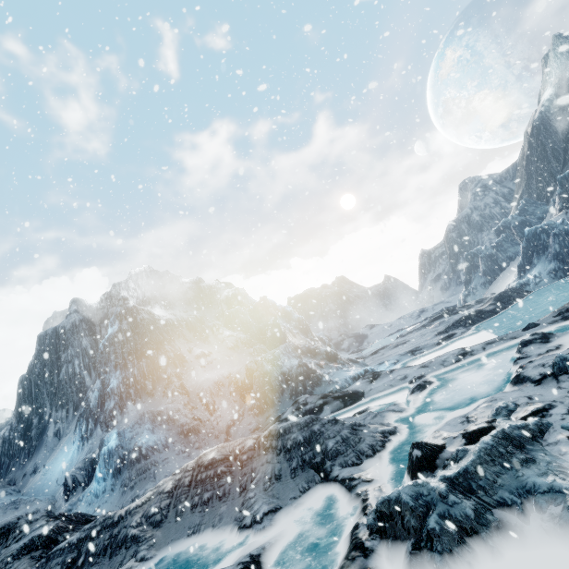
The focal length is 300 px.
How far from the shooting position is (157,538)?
31.5 ft

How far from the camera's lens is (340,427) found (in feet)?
34.2

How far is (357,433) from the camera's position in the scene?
392 inches

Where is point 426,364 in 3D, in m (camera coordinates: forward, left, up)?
(16.51, -7.93, -4.49)

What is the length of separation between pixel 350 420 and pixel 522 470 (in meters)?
7.73

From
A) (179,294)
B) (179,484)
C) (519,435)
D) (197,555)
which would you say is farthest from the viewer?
(179,294)

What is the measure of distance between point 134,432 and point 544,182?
211 feet

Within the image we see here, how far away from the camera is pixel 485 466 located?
543 centimetres

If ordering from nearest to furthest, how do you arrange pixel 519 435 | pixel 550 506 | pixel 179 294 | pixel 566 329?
1. pixel 550 506
2. pixel 519 435
3. pixel 566 329
4. pixel 179 294

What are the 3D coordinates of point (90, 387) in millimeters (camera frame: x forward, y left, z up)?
(34365, 22310, -11904)

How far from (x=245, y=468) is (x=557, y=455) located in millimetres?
9103

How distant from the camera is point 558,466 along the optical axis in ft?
16.5

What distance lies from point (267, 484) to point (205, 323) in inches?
1459

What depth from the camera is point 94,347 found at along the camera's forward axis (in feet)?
136

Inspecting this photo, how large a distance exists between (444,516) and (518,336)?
13.2 metres

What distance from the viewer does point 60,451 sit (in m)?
30.7

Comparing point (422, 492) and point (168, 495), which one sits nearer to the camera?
point (422, 492)

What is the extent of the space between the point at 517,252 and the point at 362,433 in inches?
1862

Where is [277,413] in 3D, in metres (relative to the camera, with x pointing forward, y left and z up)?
(22.49, 0.53, -9.79)

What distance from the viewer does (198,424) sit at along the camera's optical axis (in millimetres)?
22697

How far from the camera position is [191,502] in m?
10.6

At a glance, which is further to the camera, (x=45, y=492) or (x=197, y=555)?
(x=45, y=492)

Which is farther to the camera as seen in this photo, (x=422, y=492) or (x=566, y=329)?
(x=566, y=329)
